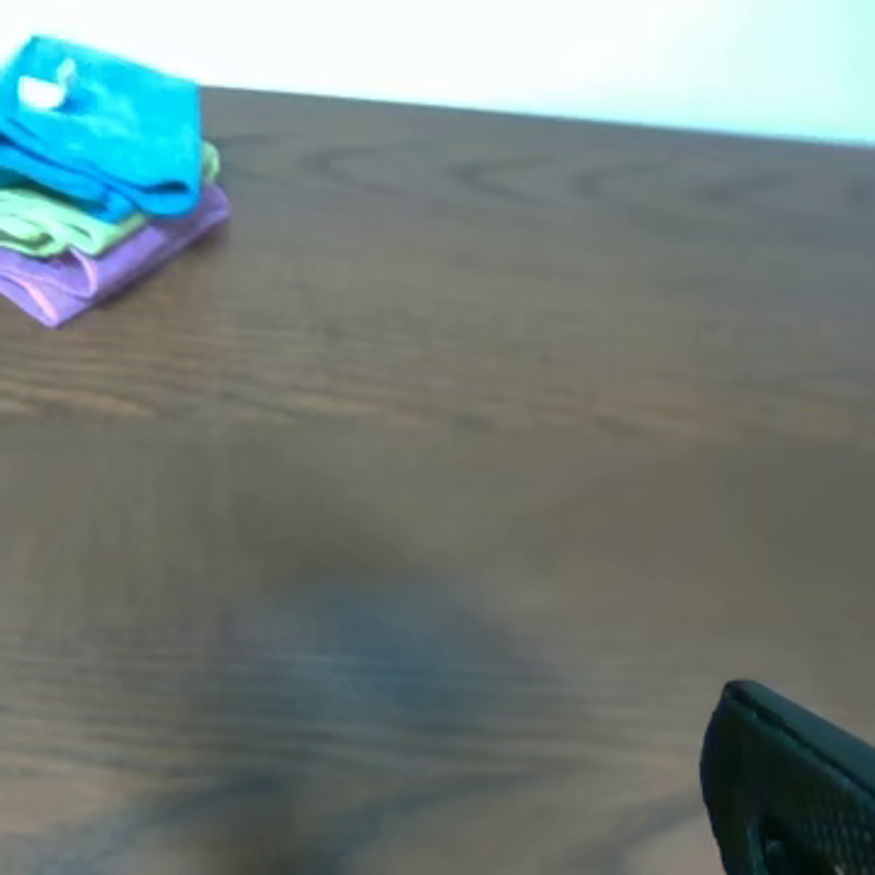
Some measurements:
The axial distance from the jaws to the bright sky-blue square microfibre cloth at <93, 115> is 38.8cm.
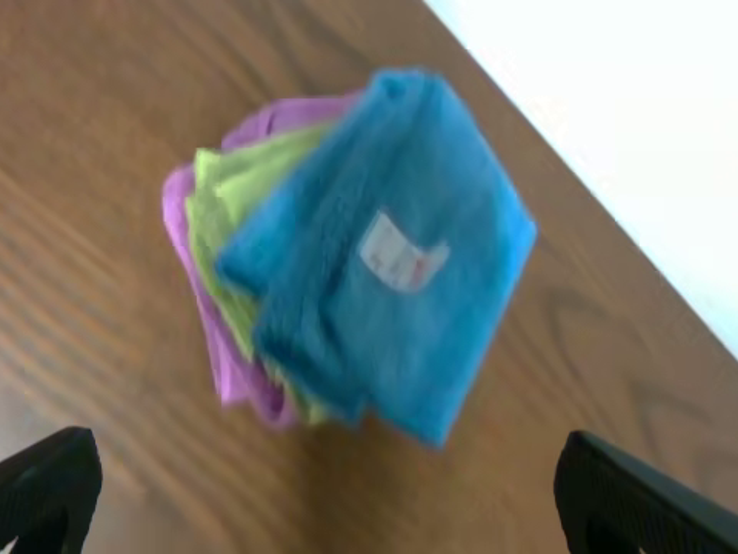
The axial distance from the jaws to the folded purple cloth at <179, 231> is 16.3cm.
